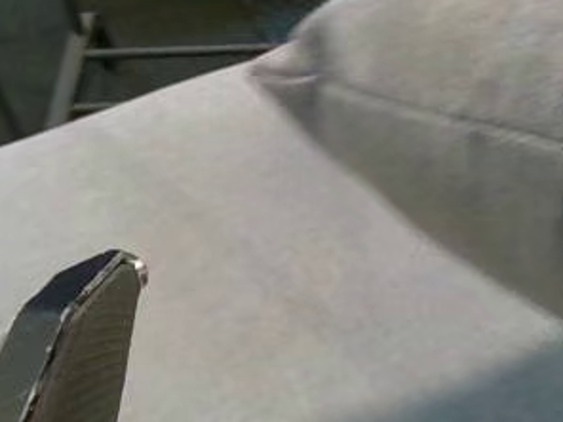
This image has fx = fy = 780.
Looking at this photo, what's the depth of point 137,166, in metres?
0.607 m
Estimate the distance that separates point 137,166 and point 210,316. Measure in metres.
0.159 m
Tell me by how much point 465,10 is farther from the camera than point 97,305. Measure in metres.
0.112 m
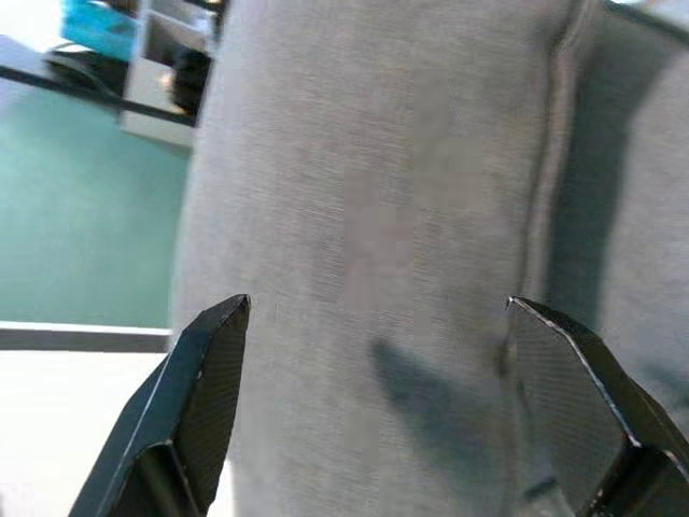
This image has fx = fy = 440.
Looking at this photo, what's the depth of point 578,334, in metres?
0.087 m
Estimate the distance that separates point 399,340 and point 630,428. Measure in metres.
0.094 m
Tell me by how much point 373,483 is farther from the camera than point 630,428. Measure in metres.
0.091 m
